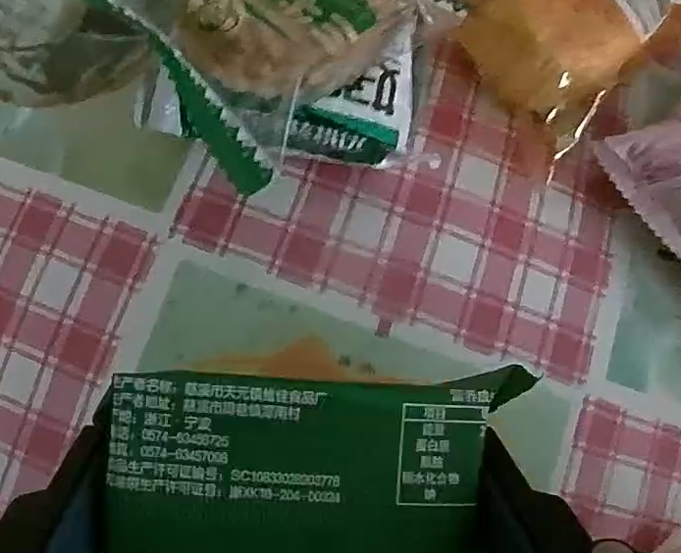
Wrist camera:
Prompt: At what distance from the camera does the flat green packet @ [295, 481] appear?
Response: 9.7 centimeters.

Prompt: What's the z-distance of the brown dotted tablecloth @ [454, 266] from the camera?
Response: Not visible.

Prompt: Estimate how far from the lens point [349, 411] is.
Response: 10.1 centimeters.

